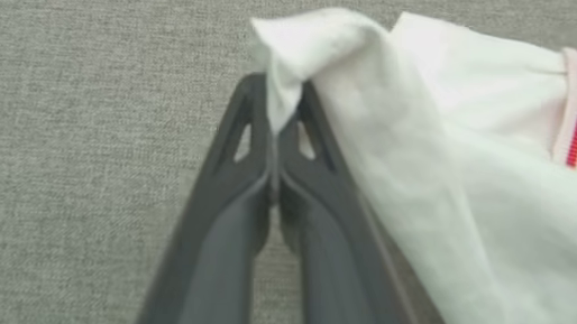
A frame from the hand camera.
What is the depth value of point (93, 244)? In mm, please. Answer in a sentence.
The estimated depth of point (93, 244) from the camera is 157 mm.
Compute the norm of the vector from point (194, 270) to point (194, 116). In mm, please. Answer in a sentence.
The distance of point (194, 270) from point (194, 116) is about 115 mm.
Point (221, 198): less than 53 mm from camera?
No
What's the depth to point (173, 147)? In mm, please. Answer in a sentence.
The distance from the camera to point (173, 147) is 173 mm.
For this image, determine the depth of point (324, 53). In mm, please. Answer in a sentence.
In camera coordinates, point (324, 53) has a depth of 88 mm.
